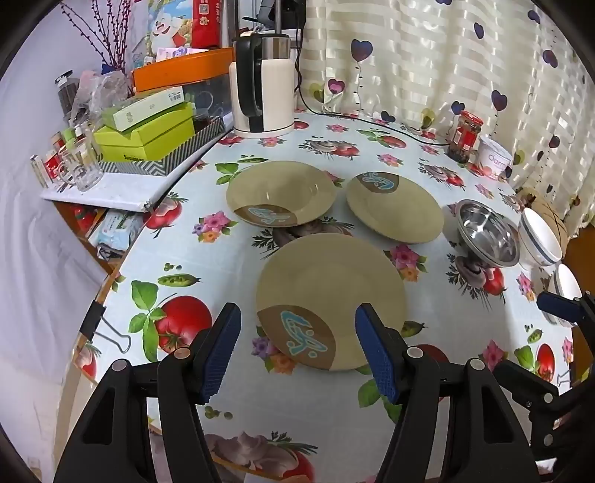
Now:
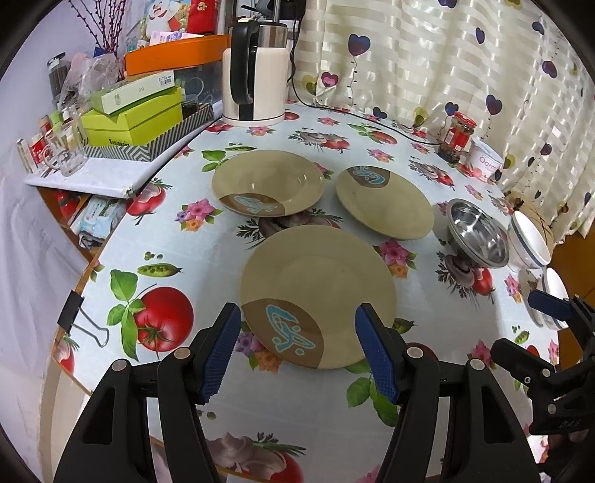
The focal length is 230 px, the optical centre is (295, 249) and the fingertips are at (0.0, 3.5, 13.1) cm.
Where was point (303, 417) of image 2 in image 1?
[316, 416]
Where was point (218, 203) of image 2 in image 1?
[233, 215]
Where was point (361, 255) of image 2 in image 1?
[370, 261]
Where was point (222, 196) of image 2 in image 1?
[237, 208]
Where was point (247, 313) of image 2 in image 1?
[262, 319]
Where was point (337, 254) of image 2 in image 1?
[348, 261]
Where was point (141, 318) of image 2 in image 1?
[162, 325]
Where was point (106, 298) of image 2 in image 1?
[127, 307]
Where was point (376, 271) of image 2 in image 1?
[386, 276]
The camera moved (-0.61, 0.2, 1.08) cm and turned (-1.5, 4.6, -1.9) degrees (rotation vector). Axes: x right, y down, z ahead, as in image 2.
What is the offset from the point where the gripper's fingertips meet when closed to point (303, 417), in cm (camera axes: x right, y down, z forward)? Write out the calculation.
Match in image 1: (316, 416)
Lens distortion: too large to triangulate
Depth ≈ 14.7 cm
Right of the camera ≈ 0.6 cm
Down from the camera ≈ 13.4 cm
Offset = (right, down, depth) - fingertips = (0.6, 13.4, 14.7) - (0.0, 3.5, 13.1) = (0.6, 9.9, 1.6) cm
Between the fingers? no
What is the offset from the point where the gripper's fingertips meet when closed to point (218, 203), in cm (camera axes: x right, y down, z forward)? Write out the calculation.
Match in image 1: (233, 215)
Lens distortion: small
With the camera's turn undone = (233, 215) rotated by (1.5, -4.6, 1.9) degrees = (214, 205)
Disparity in x = 214 - 218 = -4 px, too small to triangulate
Depth ≈ 27.7 cm
Right of the camera ≈ -9.8 cm
Down from the camera ≈ -5.8 cm
Offset = (right, down, depth) - fingertips = (-9.8, -5.8, 27.7) - (0.0, 3.5, 13.1) = (-9.8, -9.3, 14.6) cm
Between the fingers? no
